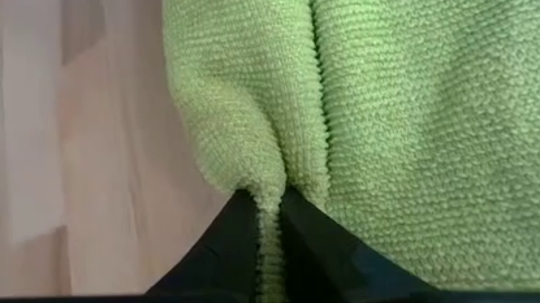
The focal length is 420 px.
You're looking through the wrist camera. How would you move to aim straight at the towel at [264, 203] in inches? 0.1 in left, 0.3 in up
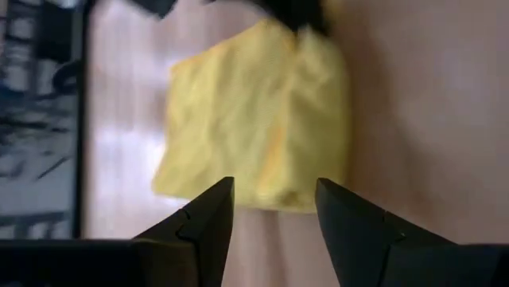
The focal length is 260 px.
You're looking through the wrist camera. How would you move to aim straight at the towel at [254, 119] in inches? 0.5 in left, 0.4 in up
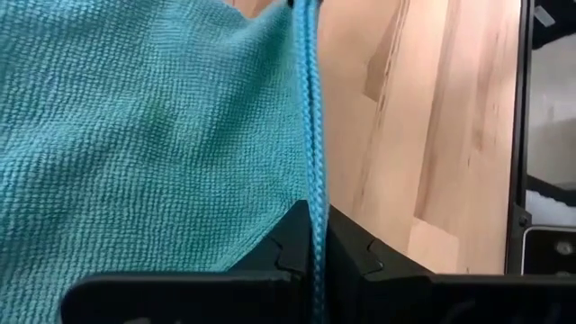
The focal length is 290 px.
You're looking through the wrist camera. How would you move to aim straight at the teal towel at [145, 135] in inches? 2.5 in left, 1.1 in up
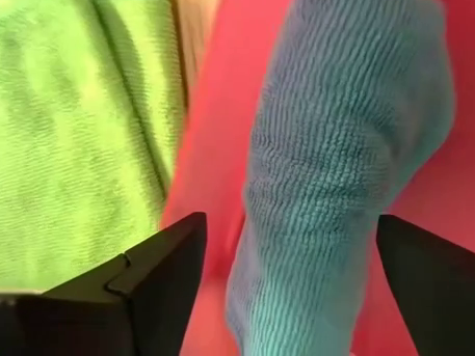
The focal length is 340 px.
You're looking through the wrist camera. How would you move to aim straight at the teal towel at [339, 159] in inches? 0.4 in right, 1.0 in up
